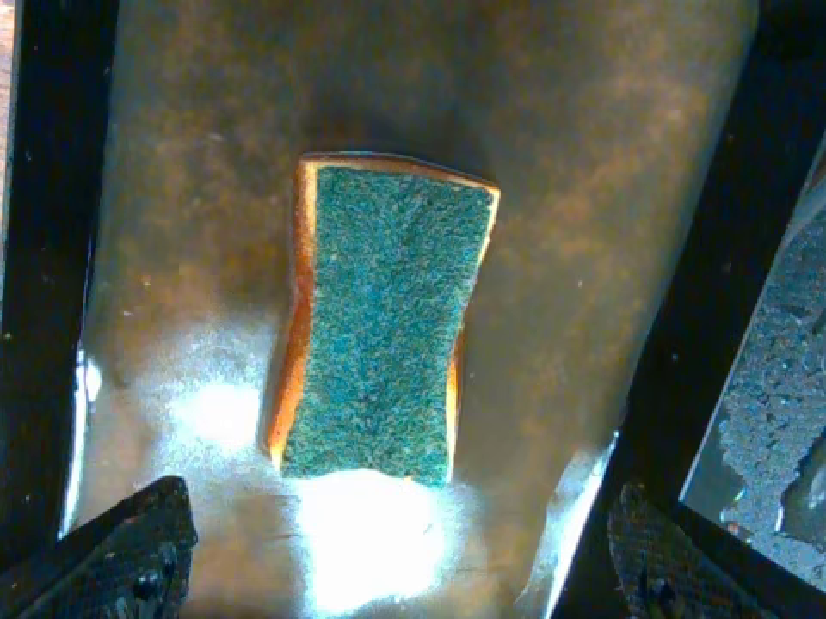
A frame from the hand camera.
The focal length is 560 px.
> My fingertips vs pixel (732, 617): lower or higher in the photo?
higher
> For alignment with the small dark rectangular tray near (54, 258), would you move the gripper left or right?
left
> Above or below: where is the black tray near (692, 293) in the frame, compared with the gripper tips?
above
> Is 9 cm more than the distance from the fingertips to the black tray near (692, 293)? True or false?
false
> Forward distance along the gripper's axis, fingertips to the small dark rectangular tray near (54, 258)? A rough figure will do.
7 cm
